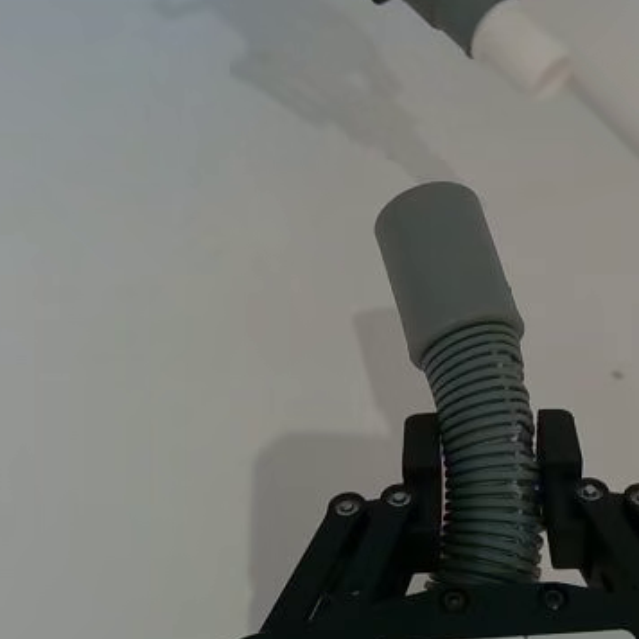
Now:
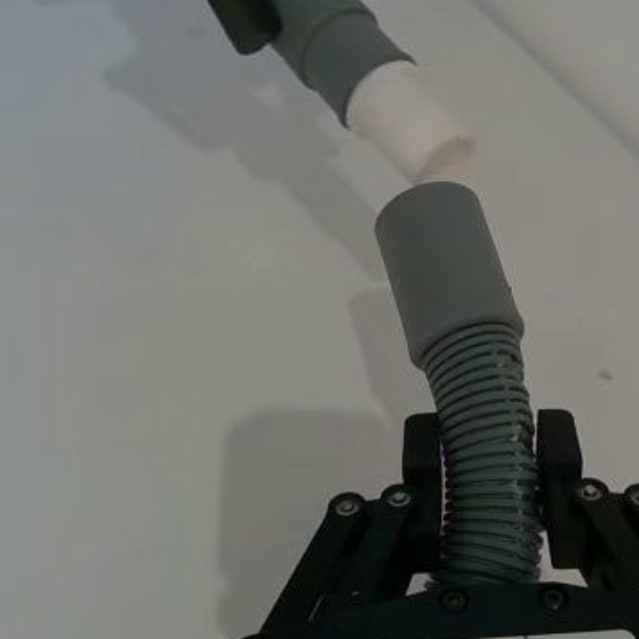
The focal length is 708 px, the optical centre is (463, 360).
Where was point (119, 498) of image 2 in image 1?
[172, 461]
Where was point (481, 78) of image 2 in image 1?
[495, 103]
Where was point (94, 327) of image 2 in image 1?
[151, 319]
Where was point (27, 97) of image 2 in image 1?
[94, 124]
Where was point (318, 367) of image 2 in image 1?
[342, 356]
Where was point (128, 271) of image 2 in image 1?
[180, 273]
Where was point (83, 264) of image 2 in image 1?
[142, 266]
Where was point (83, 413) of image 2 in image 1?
[142, 390]
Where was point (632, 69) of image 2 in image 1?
[636, 94]
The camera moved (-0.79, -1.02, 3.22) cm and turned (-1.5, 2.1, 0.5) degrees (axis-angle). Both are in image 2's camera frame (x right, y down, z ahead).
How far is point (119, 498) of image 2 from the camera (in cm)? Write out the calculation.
Same point in image 1: (172, 461)
Lens distortion: small
Without the rotation = (172, 461) rotated by (1.5, -2.1, -0.5) degrees = (143, 446)
Shift in y = 446 - 498 = -52 px
Pixels from centre = 446 - 360 = 86 px
Depth = (focal length × move down - pixels from centre × move ahead) / shift = (708 × (-1.02) - 86 × 3.22) / (-52) = (-722.16 - 276.92) / (-52) = -999.08 / (-52) = 19.2 cm
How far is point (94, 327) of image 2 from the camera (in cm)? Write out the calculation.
Same point in image 1: (151, 319)
Lens distortion: small
Without the rotation = (151, 319) rotated by (1.5, -2.1, -0.5) degrees = (118, 302)
Shift in y = 302 - 327 = -25 px
Pixels from centre = 302 - 360 = -58 px
Depth = (focal length × move down - pixels from centre × move ahead) / shift = (708 × (-1.02) - (-58) × 3.22) / (-25) = (-722.16 - (-186.76)) / (-25) = -535.4 / (-25) = 21.4 cm
